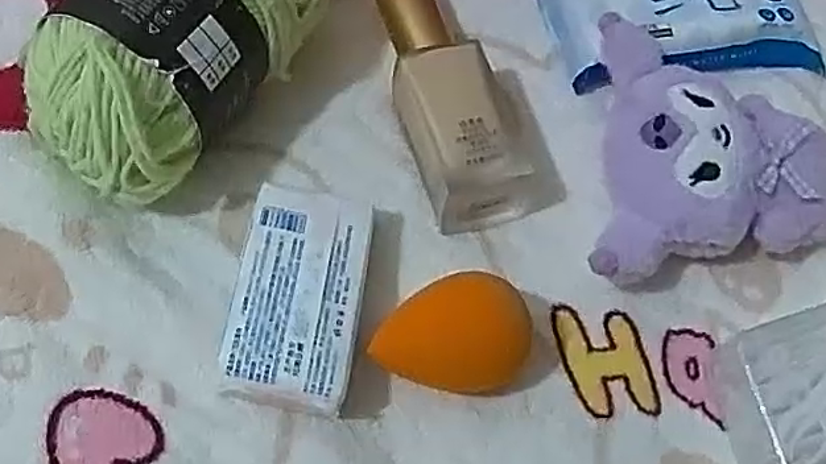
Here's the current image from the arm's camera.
With the orange makeup sponge as the fixed target, is the purple plush toy moved down or up in the image?

Down

If the purple plush toy stays put, which way does the green yarn ball go to reach it, right or left?

Right

is a 10 cm opening between the fingers too small for the orange makeup sponge?

No

Tell me the move, in the camera's own directions (left/right, up/down, forward/back), that brings the orange makeup sponge near (x=459, y=335) to where the green yarn ball near (x=115, y=121) is. [centimeters]

Left 11.1 cm; up 7.0 cm; forward 0.3 cm

